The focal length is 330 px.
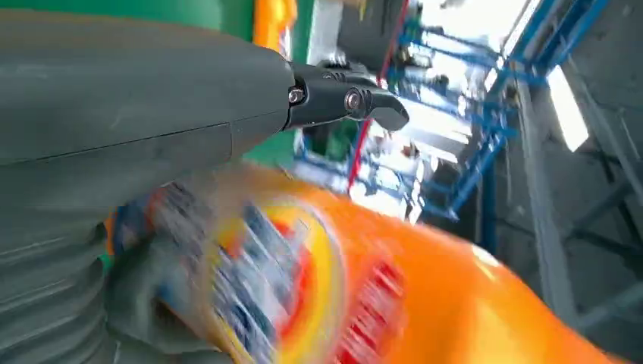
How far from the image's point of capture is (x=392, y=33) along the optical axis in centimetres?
91.9

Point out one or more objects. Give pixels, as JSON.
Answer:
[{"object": "held orange bottle", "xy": [394, 302]}]
